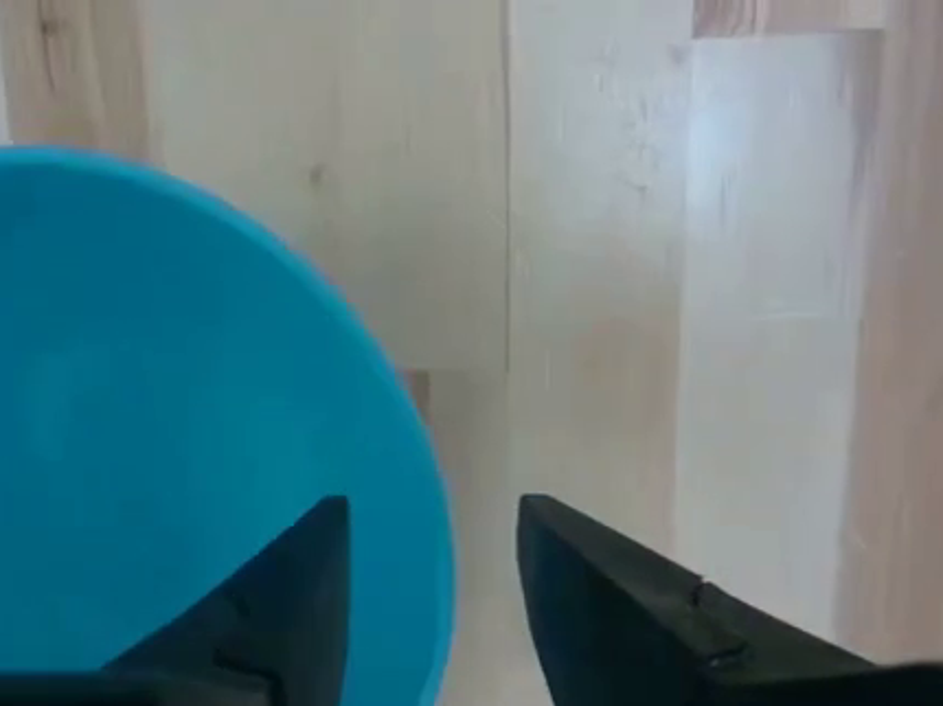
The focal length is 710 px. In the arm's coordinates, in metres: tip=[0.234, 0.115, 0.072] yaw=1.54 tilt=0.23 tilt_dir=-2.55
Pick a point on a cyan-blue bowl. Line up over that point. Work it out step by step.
Cyan-blue bowl: at (44, 386)
Spot straight below the gripper: (448, 411)
Gap right in the picture ≈ -0.099 m
Gap up in the picture ≈ 0.009 m
Picture right, in the arm's axes = (cos(yaw), sin(yaw)) = (cos(1.54), sin(1.54)) = (0.031, 1.000)
Picture up, in the arm's axes = (-sin(yaw), cos(yaw)) = (-1.000, 0.031)
Move = gap right × picture right + gap up × picture up = -0.099 × (0.031, 1.000) + 0.009 × (-1.000, 0.031) = (-0.012, -0.099) m
Target = tip + move = (0.234, 0.115) + (-0.012, -0.099) = (0.222, 0.016) m
Distance to move = √((-0.012)² + (-0.099)²) = 0.100 m
Already lined up (within 0.02 m)? 0.100 ≥ 0.02, so no
